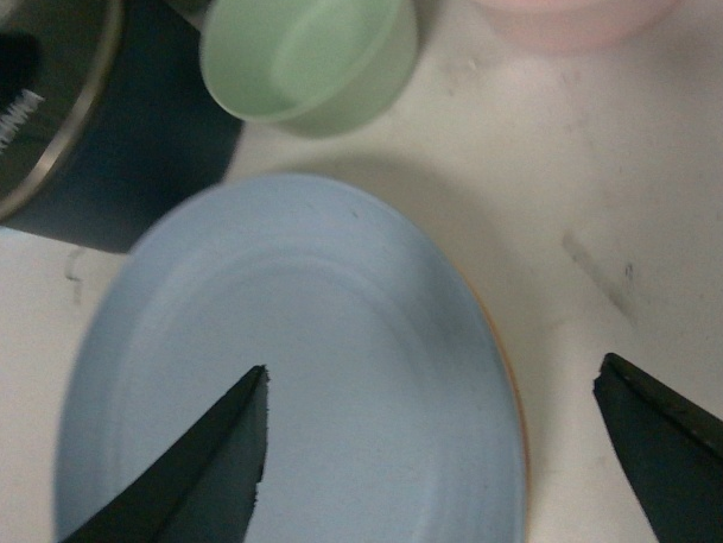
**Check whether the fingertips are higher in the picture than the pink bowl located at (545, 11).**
No.

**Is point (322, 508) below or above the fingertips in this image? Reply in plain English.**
Point (322, 508) appears below the fingertips in the image.

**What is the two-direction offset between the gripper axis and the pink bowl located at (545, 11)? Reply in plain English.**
Go 5.6 centimeters to the right and 6.4 centimeters up.

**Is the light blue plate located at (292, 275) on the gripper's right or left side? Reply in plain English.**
Left, no doubt.

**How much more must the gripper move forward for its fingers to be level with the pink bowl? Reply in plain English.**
Still 12.2 centimeters.

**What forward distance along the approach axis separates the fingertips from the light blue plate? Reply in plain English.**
The light blue plate is 12.6 centimeters ahead.

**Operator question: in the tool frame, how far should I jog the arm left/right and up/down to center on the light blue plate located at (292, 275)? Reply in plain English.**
To center the light blue plate located at (292, 275) on the tool axis, the gripper moves 4.9 centimeters to the left and 5.4 centimeters down.

